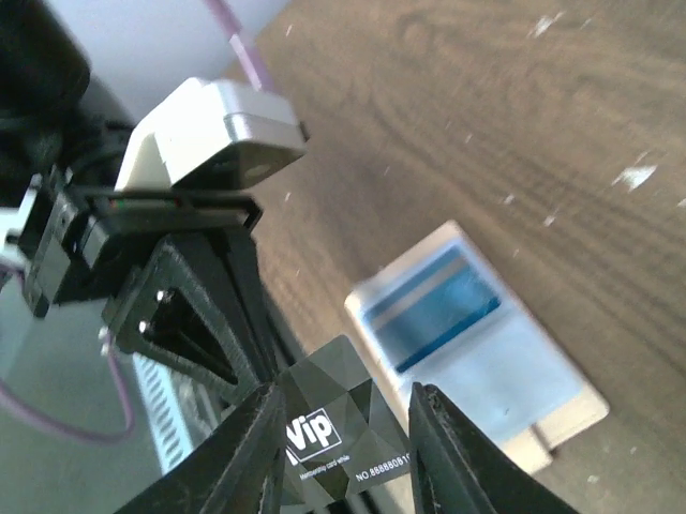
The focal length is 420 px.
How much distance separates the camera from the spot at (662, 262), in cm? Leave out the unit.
24.2
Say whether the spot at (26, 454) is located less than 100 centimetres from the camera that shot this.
Yes
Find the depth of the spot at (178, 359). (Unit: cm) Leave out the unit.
18.4
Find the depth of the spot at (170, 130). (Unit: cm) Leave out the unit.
15.2
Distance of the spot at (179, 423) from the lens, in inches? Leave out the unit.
14.8
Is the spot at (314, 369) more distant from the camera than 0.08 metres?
Yes
